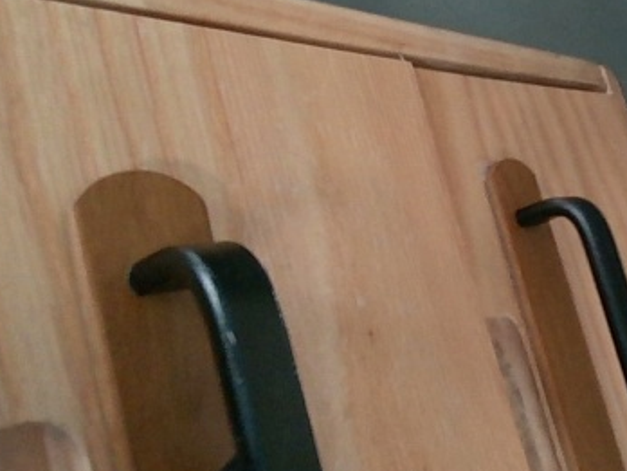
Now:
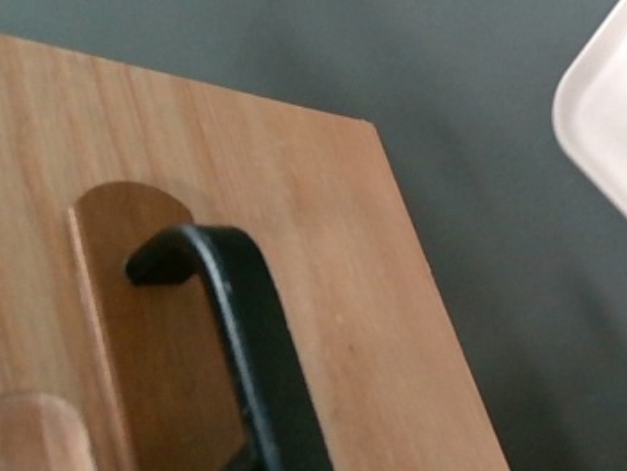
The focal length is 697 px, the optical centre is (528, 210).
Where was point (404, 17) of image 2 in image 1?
out of view
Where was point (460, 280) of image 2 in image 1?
out of view
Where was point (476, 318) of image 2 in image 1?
out of view
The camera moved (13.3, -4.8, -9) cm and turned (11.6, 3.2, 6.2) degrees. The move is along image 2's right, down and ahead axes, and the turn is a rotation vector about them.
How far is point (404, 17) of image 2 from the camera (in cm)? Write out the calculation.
Same point in image 1: out of view, so can't triangulate
Depth by eye ≈ 47.8 cm
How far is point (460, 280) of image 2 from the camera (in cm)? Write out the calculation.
Same point in image 1: out of view, so can't triangulate
Depth by eye ≈ 44.3 cm
